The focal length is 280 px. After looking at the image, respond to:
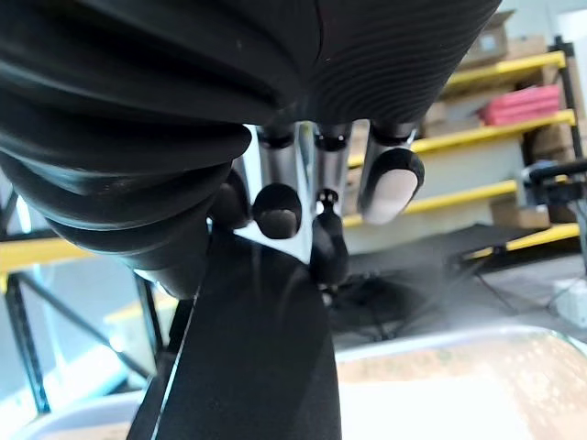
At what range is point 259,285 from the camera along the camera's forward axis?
96mm

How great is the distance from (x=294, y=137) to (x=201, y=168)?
55 mm

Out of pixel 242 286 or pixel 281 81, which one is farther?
pixel 242 286

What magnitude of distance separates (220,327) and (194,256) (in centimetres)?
2.5

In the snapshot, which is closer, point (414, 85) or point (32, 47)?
point (32, 47)

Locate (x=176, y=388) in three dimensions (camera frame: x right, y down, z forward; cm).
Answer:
(-3.0, 4.2, 7.5)

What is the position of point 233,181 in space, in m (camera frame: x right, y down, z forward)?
(-0.018, -0.018, 0.096)

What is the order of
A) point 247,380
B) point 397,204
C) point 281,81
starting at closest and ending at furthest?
point 281,81 < point 247,380 < point 397,204

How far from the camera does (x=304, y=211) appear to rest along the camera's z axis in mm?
126

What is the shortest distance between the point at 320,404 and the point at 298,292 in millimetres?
34

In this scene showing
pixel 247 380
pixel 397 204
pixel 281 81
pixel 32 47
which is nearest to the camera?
pixel 32 47

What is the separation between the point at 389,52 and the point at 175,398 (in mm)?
100

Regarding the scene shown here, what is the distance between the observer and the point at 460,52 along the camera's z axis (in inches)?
2.63

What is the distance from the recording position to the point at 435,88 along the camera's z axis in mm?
80

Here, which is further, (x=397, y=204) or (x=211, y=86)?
(x=397, y=204)

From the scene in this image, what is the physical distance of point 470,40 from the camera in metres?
0.064

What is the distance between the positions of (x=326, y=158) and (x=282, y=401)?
9.1 centimetres

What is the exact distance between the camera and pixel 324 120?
0.090 m

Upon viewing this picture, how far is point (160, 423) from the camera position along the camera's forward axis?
0.234ft

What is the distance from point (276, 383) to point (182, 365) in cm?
2.7

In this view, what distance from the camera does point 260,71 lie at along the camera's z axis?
0.170 ft

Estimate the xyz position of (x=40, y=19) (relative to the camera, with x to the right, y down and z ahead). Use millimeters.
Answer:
(-31, -27, 34)

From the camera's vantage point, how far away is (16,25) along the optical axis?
0.034 meters
